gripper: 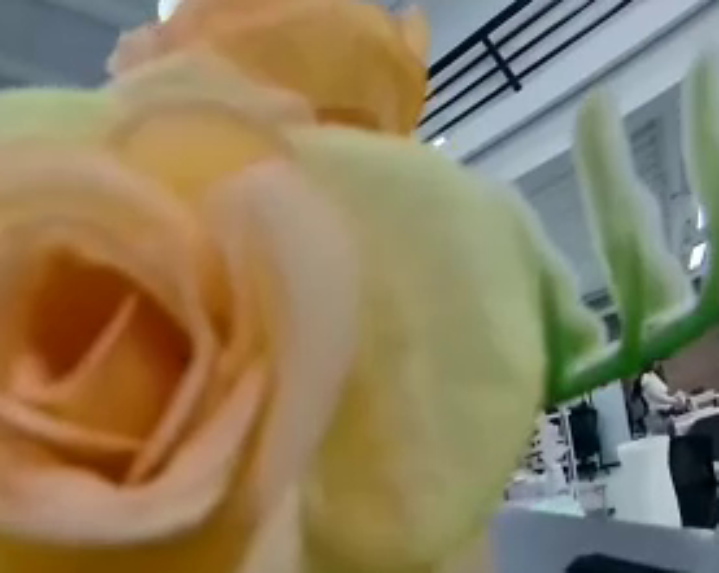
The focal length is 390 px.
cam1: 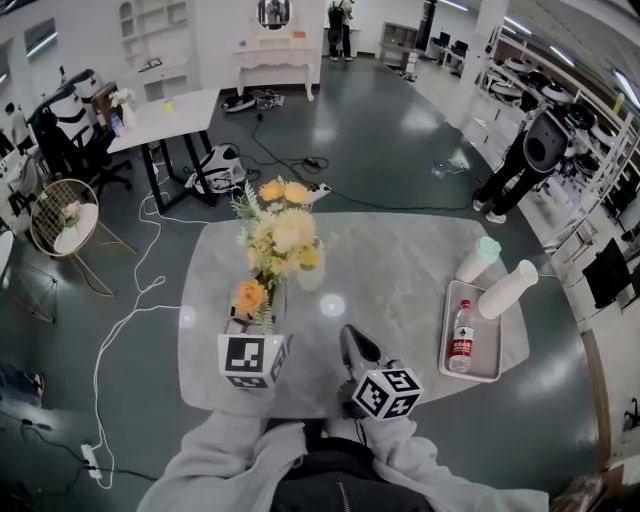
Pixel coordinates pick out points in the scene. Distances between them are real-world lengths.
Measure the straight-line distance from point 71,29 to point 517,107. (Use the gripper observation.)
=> 569 cm.
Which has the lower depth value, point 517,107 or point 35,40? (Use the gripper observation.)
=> Point 517,107.
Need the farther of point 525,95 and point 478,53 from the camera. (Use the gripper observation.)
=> Point 478,53.
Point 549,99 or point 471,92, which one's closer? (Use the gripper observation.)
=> Point 549,99.
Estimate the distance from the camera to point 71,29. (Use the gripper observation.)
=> 386 cm.
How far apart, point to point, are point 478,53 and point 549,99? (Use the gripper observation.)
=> 99 cm.
